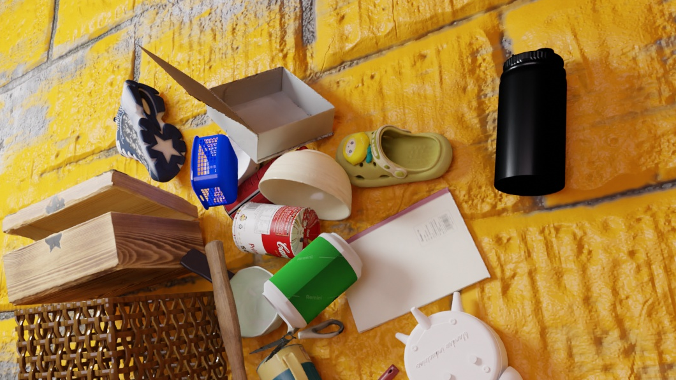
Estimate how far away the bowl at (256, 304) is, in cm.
96.3
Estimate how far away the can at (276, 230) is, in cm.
95.4
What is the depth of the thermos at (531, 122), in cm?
79.0
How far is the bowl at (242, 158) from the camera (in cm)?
107.7
